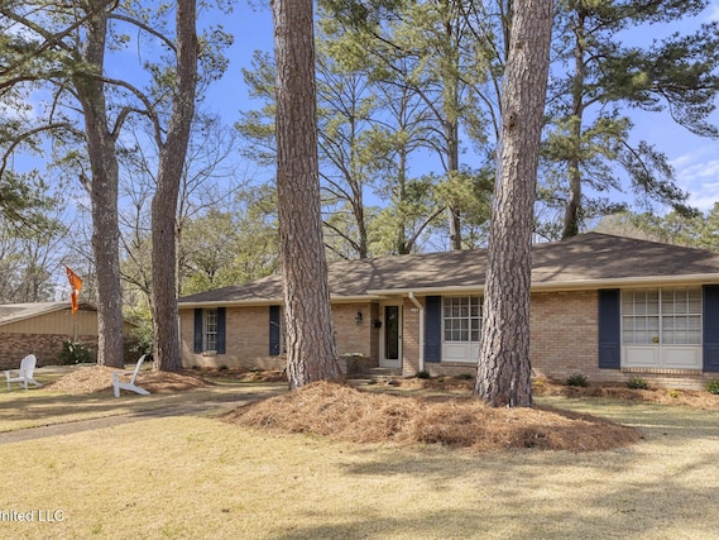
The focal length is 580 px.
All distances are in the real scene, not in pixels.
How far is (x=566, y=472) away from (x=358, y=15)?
11.3 metres

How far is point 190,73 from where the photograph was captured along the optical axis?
14.7 meters

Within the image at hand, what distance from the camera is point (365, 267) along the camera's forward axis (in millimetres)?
19532

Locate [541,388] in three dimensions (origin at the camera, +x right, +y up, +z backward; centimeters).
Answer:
(384, -250, -1214)

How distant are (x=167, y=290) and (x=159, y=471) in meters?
9.69

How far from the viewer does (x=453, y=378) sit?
45.1ft

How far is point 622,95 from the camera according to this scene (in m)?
15.9

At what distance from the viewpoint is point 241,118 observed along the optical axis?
24795 mm

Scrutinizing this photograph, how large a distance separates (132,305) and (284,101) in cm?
3403

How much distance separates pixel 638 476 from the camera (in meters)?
5.11

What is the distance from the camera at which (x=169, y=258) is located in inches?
571

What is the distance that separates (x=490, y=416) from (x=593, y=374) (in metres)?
6.71

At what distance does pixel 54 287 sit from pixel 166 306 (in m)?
31.3

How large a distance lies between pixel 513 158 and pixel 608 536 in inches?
207

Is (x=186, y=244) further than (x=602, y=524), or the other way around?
(x=186, y=244)

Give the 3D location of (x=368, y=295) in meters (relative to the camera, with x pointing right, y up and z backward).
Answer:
(0.24, -0.69, -15.78)

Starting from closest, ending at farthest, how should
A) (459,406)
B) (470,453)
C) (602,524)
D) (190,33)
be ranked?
1. (602,524)
2. (470,453)
3. (459,406)
4. (190,33)

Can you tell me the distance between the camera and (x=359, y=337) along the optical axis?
1664cm

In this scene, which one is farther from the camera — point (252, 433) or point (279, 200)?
point (279, 200)

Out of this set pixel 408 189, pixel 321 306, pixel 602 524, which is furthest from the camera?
pixel 408 189

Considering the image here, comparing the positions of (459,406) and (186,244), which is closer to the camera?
(459,406)

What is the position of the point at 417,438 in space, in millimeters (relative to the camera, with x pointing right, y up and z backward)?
(666, -1927, -6596)

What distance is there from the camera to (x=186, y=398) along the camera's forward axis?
448 inches
